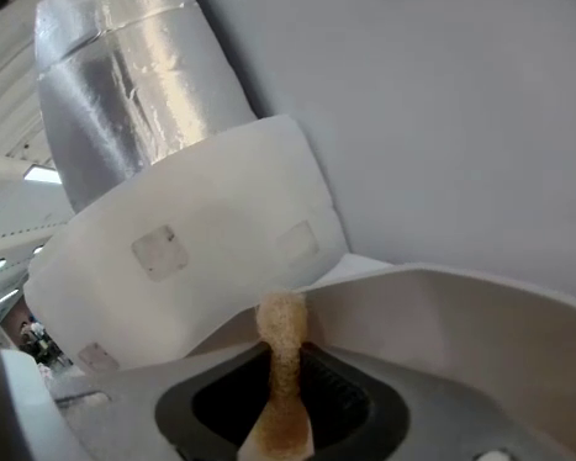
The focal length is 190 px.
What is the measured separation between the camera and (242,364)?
7.1 centimetres

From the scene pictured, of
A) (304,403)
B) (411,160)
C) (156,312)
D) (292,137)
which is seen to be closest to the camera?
(304,403)

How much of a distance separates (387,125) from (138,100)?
367 mm

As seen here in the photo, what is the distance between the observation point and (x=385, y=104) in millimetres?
155

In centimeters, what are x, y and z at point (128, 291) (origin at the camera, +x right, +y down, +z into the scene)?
(-20.9, 7.6, 19.2)

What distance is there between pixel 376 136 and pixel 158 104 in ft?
1.084

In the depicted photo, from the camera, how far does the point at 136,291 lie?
0.643 ft

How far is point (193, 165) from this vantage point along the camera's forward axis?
0.218 metres

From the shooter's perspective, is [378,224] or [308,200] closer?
[378,224]

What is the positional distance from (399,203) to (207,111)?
322 millimetres

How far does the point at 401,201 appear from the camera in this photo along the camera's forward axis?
0.194m

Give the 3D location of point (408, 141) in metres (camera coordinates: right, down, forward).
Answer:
(0.115, -0.088, 0.155)

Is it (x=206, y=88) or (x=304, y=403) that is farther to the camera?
(x=206, y=88)

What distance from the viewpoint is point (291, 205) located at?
273 mm

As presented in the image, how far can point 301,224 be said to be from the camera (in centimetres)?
28.2

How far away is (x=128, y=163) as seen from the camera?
0.239 meters

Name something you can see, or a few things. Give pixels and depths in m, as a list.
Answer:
- sponge [284, 324]: 0.101 m

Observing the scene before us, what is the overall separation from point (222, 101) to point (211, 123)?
0.153 ft
